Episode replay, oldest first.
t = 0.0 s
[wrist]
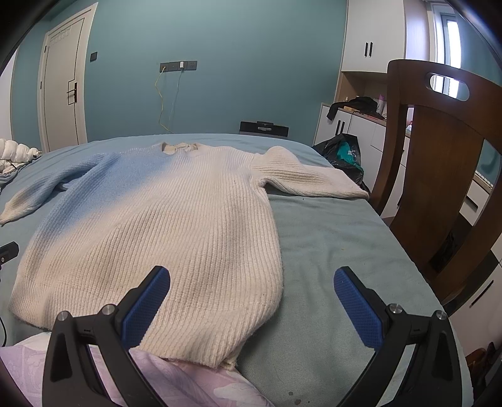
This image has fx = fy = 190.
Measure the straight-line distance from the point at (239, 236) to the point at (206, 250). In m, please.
The point at (206, 250) lies at a distance from the point at (239, 236) of about 0.058 m.
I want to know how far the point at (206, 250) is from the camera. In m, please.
From the look of it, the point at (206, 250) is 0.251 m from the camera.
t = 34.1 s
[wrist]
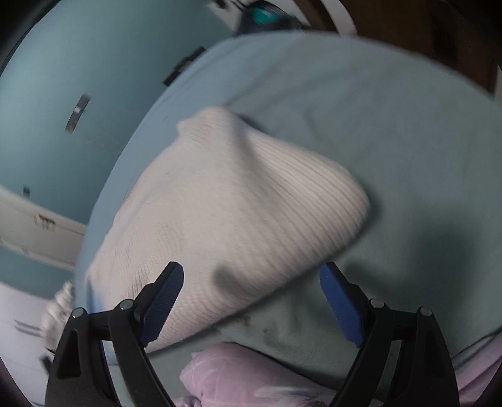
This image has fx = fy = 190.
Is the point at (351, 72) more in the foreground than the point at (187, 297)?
Nope.
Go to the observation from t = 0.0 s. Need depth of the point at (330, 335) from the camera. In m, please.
The point at (330, 335) has a depth from the camera of 0.188 m.
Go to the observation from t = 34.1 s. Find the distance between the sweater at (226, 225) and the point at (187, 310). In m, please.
From the sweater at (226, 225) to the point at (187, 310) it is 0.079 m.
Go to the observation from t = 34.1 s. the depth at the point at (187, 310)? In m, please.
Measured from the camera, the point at (187, 310) is 0.136 m away.
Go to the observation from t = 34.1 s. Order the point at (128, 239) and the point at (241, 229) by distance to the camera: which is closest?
Checking the point at (128, 239) against the point at (241, 229), the one with less depth is the point at (241, 229).
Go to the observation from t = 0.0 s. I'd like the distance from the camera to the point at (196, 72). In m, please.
The picture puts the point at (196, 72) at a depth of 1.380 m.
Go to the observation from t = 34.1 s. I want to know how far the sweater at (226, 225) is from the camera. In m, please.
The depth of the sweater at (226, 225) is 0.143 m.
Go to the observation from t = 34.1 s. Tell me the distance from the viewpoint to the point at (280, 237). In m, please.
The point at (280, 237) sits 0.123 m from the camera.
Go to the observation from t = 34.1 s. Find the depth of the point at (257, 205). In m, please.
Measured from the camera, the point at (257, 205) is 0.139 m away.
